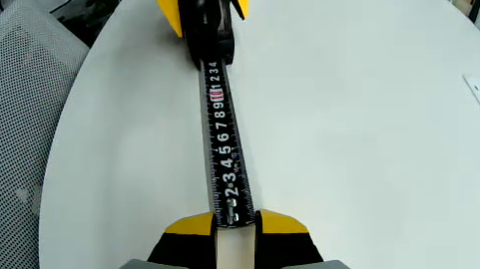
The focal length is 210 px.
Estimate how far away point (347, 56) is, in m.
0.20
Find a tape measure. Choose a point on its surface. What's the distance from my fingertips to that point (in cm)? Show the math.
Where the fingertips would meet: at (242, 204), depth ≈ 12.5 cm
Tape measure: at (233, 207), depth ≈ 11.6 cm
Ahead = object depth - fingertip depth = 11.6 - 12.5 = -0.9 cm
Right of the fingertips ≈ -0.6 cm
Down from the fingertips ≈ -0.2 cm
Straight-line distance = √(ahead² + right² + down²) = √((-0.9)² + (-0.6)² + (-0.2)²) = 1.1 cm
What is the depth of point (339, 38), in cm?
21.5
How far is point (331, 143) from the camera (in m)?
0.15
